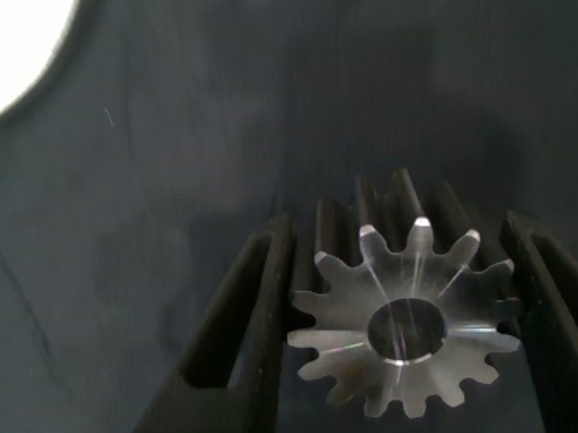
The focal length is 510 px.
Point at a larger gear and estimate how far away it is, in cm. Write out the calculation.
Location: (409, 313)
Endpoints: (315, 316), (514, 316)
Apparent size = 514 - 315 = 199 px
Physical size ≈ 3.9 cm
Depth = focal length * physical size / apparent size = 510 * 3.9 / 199 = 10.0 cm
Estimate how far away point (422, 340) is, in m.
0.103
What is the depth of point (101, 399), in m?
0.184
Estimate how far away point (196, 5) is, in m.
0.136
